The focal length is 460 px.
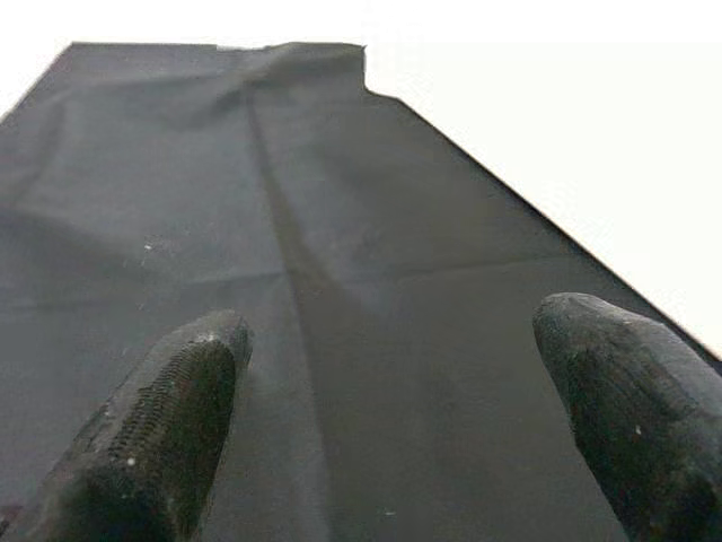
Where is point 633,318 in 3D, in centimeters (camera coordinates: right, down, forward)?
(4.6, 0.8, 7.8)

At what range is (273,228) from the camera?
0.950 feet

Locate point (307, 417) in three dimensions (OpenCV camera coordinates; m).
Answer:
(-0.024, 0.061, 0.193)

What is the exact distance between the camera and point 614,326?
0.077 meters

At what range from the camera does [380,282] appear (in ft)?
0.851

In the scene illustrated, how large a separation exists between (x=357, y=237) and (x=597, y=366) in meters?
0.221

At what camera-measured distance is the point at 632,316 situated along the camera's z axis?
0.259 ft

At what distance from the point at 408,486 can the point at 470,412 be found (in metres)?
0.043

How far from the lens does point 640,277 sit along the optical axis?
255 millimetres

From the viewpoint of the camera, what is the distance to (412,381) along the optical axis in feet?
0.685

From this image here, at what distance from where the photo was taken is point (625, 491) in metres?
0.069

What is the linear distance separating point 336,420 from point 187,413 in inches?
5.08

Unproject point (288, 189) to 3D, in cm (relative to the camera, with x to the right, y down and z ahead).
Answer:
(-5.4, -5.8, 32.5)

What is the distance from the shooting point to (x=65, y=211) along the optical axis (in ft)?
0.921

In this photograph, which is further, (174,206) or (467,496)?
(174,206)

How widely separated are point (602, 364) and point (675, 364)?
0.035 feet

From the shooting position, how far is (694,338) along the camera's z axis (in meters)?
0.229

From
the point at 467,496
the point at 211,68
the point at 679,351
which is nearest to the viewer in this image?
the point at 679,351

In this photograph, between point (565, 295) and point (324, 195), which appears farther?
point (324, 195)

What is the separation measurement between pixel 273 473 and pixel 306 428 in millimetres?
22

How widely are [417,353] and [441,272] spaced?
2.57 inches

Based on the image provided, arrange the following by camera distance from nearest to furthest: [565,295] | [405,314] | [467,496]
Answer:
[565,295] → [467,496] → [405,314]

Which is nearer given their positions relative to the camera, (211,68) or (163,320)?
(163,320)
